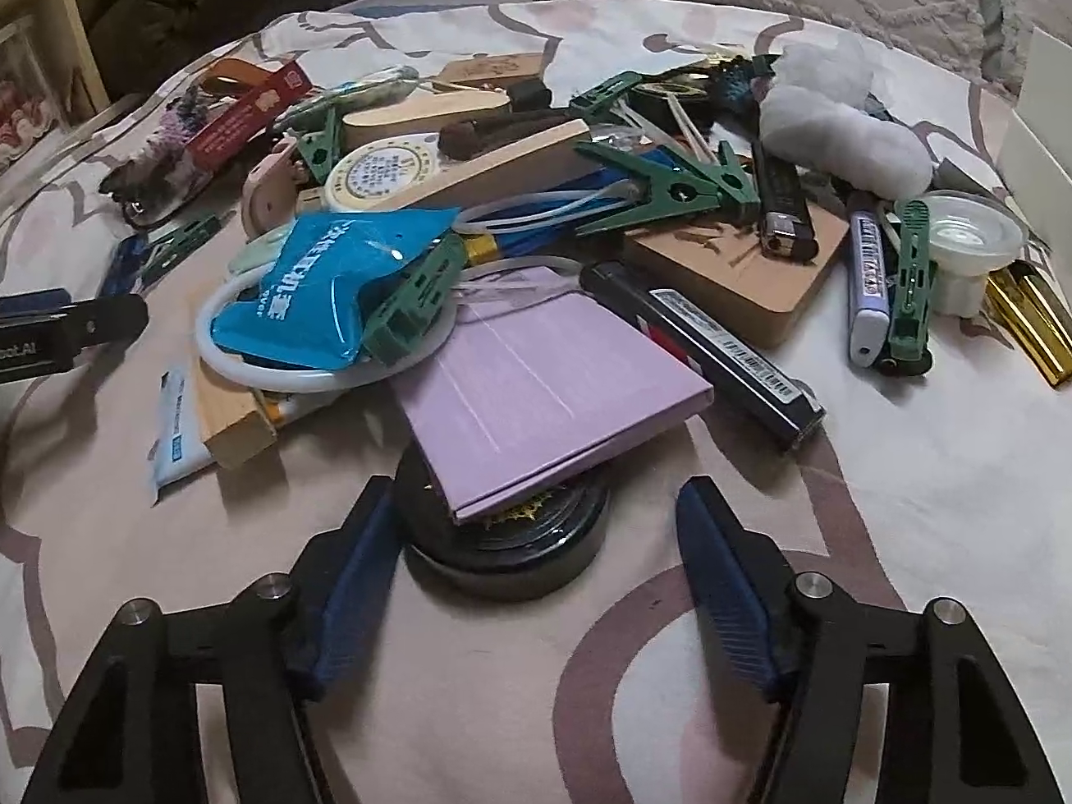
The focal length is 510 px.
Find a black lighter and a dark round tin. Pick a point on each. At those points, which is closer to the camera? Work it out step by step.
Black lighter: pixel (711, 346), depth ≈ 12.8 cm
Dark round tin: pixel (513, 540), depth ≈ 9.4 cm
Depths: 9.4 < 12.8
Closer to the camera: dark round tin
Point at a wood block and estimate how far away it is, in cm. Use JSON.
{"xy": [749, 258], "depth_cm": 15.1}
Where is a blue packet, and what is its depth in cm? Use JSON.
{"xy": [346, 281], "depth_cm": 12.4}
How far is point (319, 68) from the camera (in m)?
0.383
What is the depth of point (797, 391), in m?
0.118
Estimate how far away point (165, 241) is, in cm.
20.8
